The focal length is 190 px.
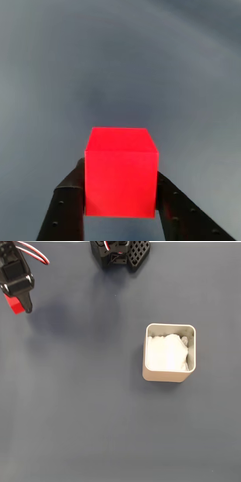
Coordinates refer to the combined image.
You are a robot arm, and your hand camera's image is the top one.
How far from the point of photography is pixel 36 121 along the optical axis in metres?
0.19

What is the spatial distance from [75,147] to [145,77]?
100mm

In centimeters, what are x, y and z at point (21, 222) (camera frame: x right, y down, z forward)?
(-10.9, 11.0, 21.6)

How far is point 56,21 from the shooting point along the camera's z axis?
17.1 cm

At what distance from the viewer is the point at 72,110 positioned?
0.625ft

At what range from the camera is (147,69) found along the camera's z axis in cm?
18.3

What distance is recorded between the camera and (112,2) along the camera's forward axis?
16.8 centimetres

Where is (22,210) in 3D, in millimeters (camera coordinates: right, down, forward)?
(-107, 97, 213)

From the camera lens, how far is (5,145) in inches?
7.73

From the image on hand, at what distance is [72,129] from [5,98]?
0.247 feet

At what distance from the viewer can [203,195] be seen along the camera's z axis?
21.3cm

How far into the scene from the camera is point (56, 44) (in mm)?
175

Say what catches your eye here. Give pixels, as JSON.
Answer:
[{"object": "small bright red cube", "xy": [120, 174]}]

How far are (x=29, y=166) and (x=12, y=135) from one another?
37mm

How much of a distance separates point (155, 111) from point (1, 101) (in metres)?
0.16
